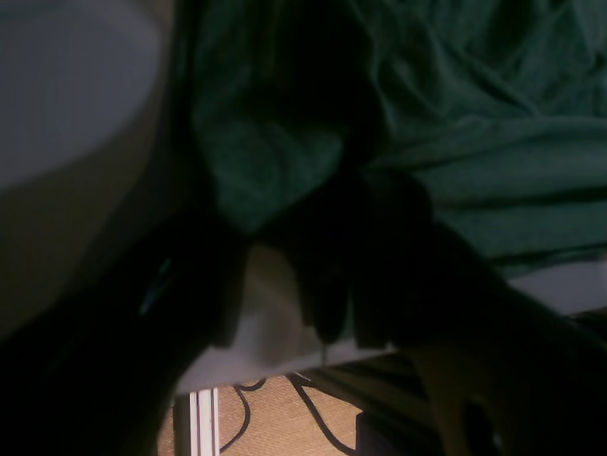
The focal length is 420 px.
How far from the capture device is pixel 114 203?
0.106 metres

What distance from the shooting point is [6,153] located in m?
0.094

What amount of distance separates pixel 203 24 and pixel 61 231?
6.2 cm

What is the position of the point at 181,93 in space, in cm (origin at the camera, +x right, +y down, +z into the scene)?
(-3.1, -3.5, 10.9)

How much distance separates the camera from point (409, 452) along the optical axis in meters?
0.330

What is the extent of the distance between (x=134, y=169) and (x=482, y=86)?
13.7cm

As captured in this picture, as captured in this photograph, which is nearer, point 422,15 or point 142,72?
point 142,72

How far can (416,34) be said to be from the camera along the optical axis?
145mm

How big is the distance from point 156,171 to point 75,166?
0.018 meters

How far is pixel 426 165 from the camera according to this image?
0.155 m

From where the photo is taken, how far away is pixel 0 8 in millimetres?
91

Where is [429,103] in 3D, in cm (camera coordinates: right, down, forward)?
(4.5, -4.5, 15.0)

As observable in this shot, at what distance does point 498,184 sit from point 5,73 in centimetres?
17.3

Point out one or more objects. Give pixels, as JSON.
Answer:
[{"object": "shirt", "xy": [288, 157]}]

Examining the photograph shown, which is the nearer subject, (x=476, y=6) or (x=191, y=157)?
(x=191, y=157)

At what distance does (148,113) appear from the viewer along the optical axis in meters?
0.109

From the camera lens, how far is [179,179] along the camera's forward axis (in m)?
0.110

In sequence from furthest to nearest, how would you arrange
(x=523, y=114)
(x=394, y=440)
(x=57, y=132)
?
(x=394, y=440)
(x=523, y=114)
(x=57, y=132)
